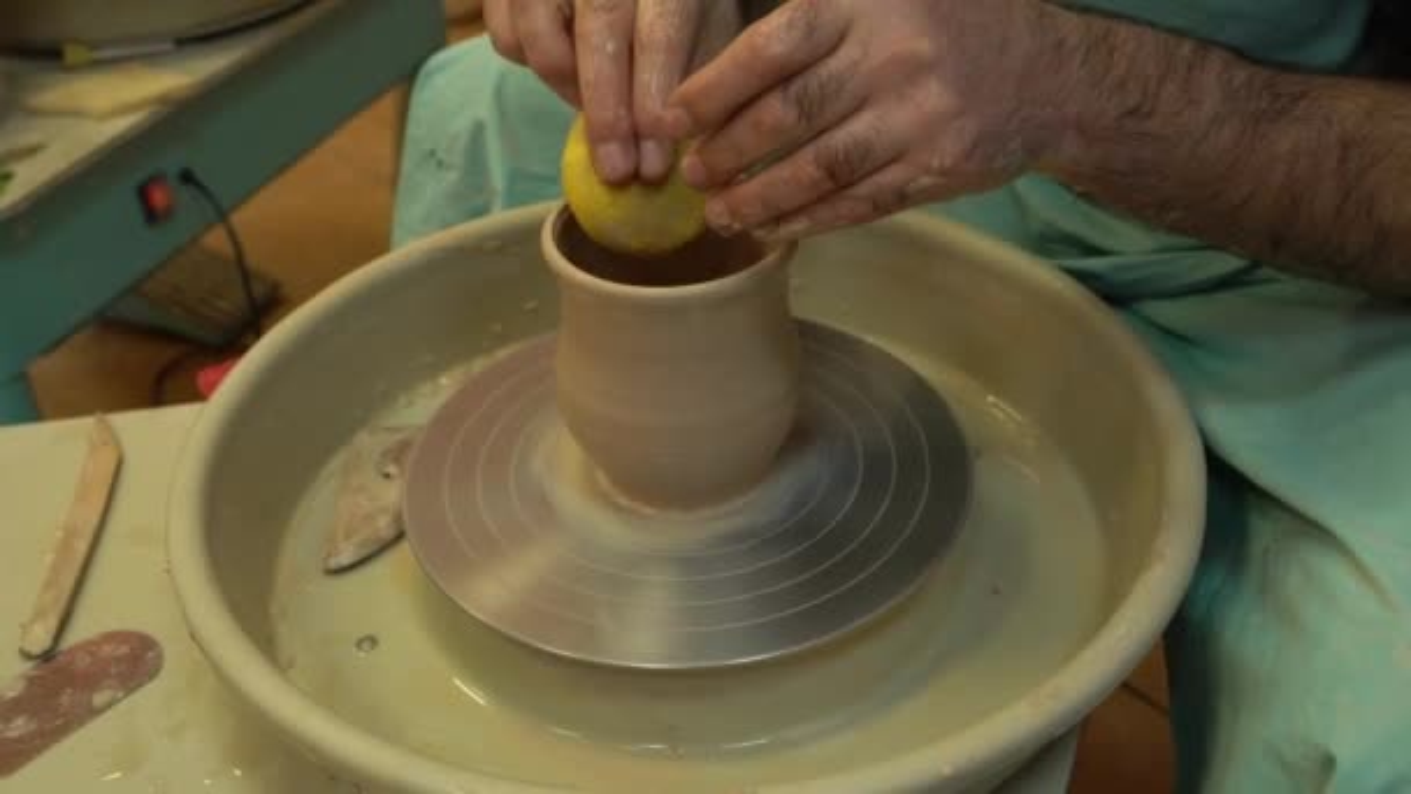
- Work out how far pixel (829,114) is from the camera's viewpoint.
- 83.6 cm
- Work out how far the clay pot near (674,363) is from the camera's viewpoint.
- 89.9 cm
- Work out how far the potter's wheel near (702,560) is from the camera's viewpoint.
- 92.7 cm
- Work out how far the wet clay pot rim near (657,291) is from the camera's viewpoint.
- 87.9 cm
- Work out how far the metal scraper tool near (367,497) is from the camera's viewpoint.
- 101.7 cm
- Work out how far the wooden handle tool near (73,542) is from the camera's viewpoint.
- 96.2 cm
